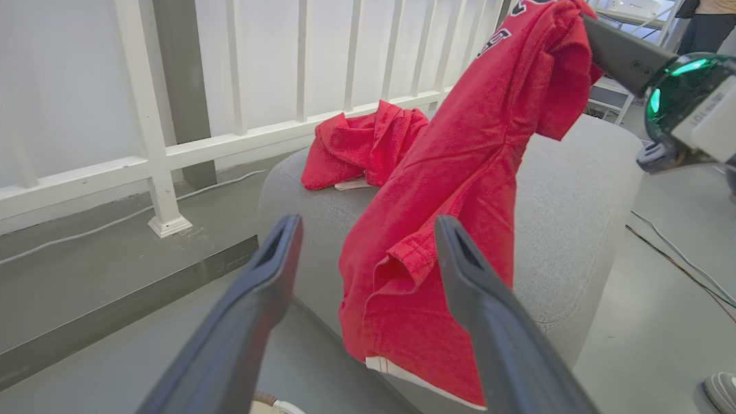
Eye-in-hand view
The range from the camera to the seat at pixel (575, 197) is 23 inches.
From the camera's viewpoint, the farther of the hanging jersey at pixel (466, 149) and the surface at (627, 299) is the surface at (627, 299).
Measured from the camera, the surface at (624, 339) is 32 inches away.
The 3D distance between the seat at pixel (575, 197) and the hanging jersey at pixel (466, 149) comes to 19 inches.
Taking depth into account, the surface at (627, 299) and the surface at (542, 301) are 30 inches apart.
